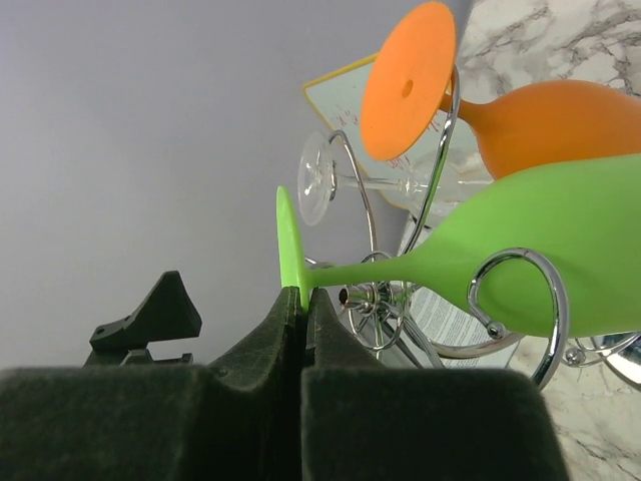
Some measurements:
How far is the spot at 327,411 away from the spot at 250,364 in cm? Tell me briefly.
Straight line: 4.8 cm.
Estimate how far from the lens the spot at 250,364 is. Give it in cm. Tell me briefly.
I'd estimate 7.6 cm.
Can you tell how far the spot at 167,96 is from the camera in cm? Tell me briefly.
The camera is 59.5 cm from the spot at 167,96.
What distance separates the spot at 397,379 from the camera in cm? Tell me briefly.
That's 3.3 cm.
Based on this photo, what's the distance between the spot at 167,96 and the spot at 503,80 in cm? Tell me briefly.
Roughly 50.4 cm.
The spot at 327,411 and the spot at 503,80: which is further from the camera? Tell me briefly.
That's the spot at 503,80.
How far do you reckon the spot at 594,202 is from the spot at 397,379 in cm? Tell me briefly.
~12.7 cm
What's the camera depth reading for the spot at 594,202 in cm? Tell me briefly.
Approximately 12.6 cm.
